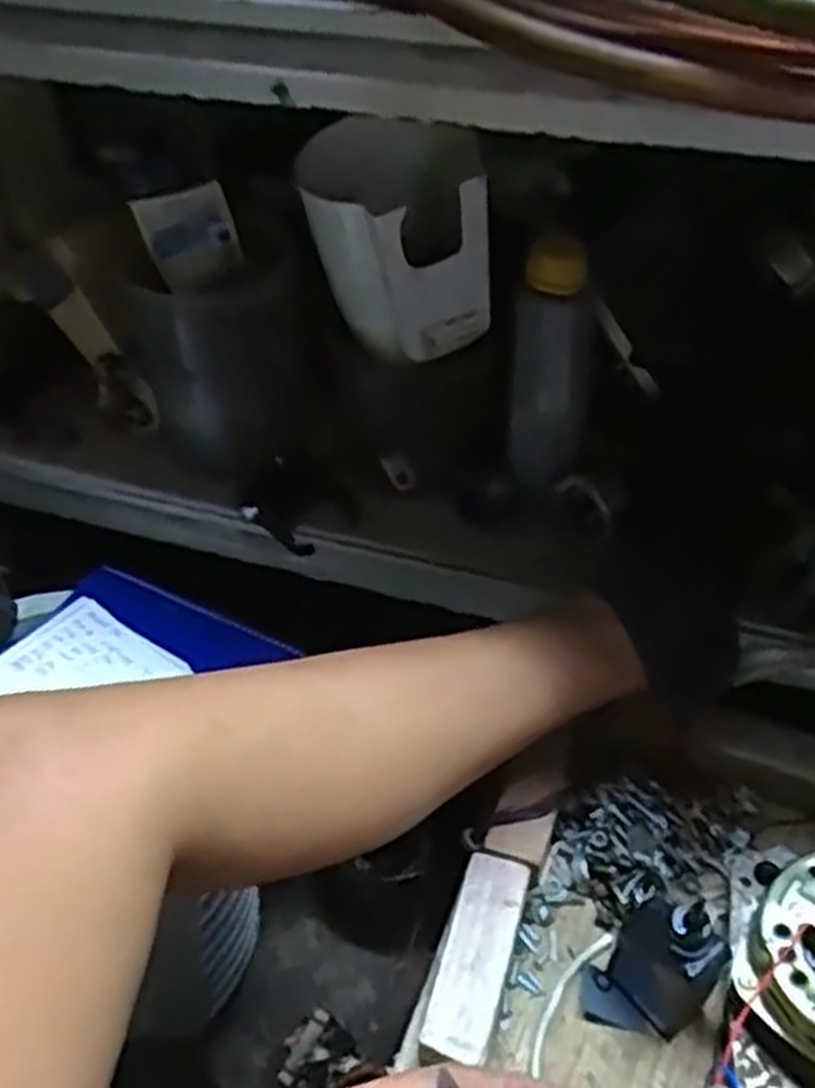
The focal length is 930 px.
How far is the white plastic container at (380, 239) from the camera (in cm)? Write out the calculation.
Opposite edges: (392, 118), (392, 360)
True size ≈ 16.9 cm
Size in pixels = 360 − 118 = 242 px
Depth = focal length × true size / size in pixels = 930 × 16.9 / 242 = 64.9 cm
